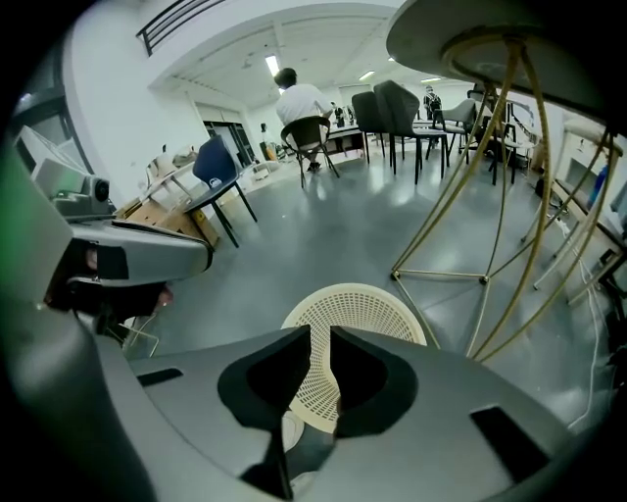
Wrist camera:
Operator: Quick one: depth of the spot at (321, 237)? Tell me briefly.
Robot: Looks like 89.5cm.
Operator: How far away does the spot at (267, 228) sit from the point where this was shot? Tell me briefly.
Robot: Roughly 115.4cm.
Operator: From this vantage point, how far off is the trash can at (358, 315)? Tell me briefly.
Robot: About 33.9cm.
Operator: Estimate depth: the blue chair at (211, 162). Answer in a sentence.
Robot: The camera is 95.5cm from the blue chair at (211, 162).
